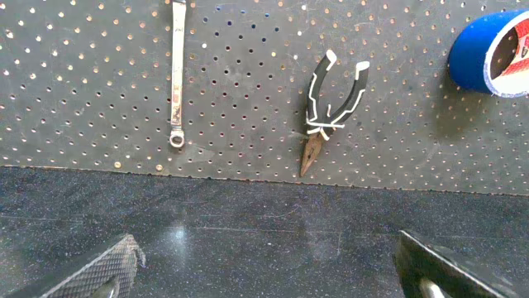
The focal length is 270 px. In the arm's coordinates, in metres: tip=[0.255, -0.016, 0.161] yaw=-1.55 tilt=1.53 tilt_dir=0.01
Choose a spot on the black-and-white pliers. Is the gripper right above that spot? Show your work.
Black-and-white pliers: pixel (328, 108)
Where the gripper would land: below the image
Gap right in the image ≈ 0.077 m
Gap up in the image ≈ 0.256 m
Image right, in the arm's axes = (cos(yaw), sin(yaw)) = (cos(-1.55), sin(-1.55)) = (0.021, -1.000)
Image up, in the arm's axes = (-sin(yaw), cos(yaw)) = (1.000, 0.021)
Move = gap right × image right + gap up × image up = 0.077 × (0.021, -1.000) + 0.256 × (1.000, 0.021) = (0.258, -0.072) m
Target = tip + move = (0.255, -0.016) + (0.258, -0.072) = (0.513, -0.088) m
Distance to move = √(0.258² + (-0.072)²) = 0.268 m
Lined up (within 0.02 m)? 0.268 ≥ 0.02, so no
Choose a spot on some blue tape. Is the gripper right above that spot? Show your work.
Blue tape: pixel (488, 52)
Where the gripper would land: below the image
Gap right in the image ≈ 0.220 m
Gap up in the image ≈ 0.239 m
Image right, in the arm's axes = (cos(yaw), sin(yaw)) = (cos(-1.55), sin(-1.55)) = (0.021, -1.000)
Image up, in the arm's axes = (-sin(yaw), cos(yaw)) = (1.000, 0.021)
Move = gap right × image right + gap up × image up = 0.220 × (0.021, -1.000) + 0.239 × (1.000, 0.021) = (0.244, -0.215) m
Target = tip + move = (0.255, -0.016) + (0.244, -0.215) = (0.499, -0.231) m
Distance to move = √(0.244² + (-0.215)²) = 0.325 m
Lined up (within 0.02 m)? 0.325 ≥ 0.02, so no
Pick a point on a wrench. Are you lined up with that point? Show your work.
Wrench: pixel (177, 74)
Where the gripper would land: below the image
Gap right in the image ≈ -0.104 m
Gap up in the image ≈ 0.228 m
Image right, in the arm's axes = (cos(yaw), sin(yaw)) = (cos(-1.55), sin(-1.55)) = (0.021, -1.000)
Image up, in the arm's axes = (-sin(yaw), cos(yaw)) = (1.000, 0.021)
Move = gap right × image right + gap up × image up = -0.104 × (0.021, -1.000) + 0.228 × (1.000, 0.021) = (0.226, 0.109) m
Target = tip + move = (0.255, -0.016) + (0.226, 0.109) = (0.481, 0.093) m
Distance to move = √(0.226² + 0.109²) = 0.251 m
Lined up (within 0.02 m)? 0.251 ≥ 0.02, so no
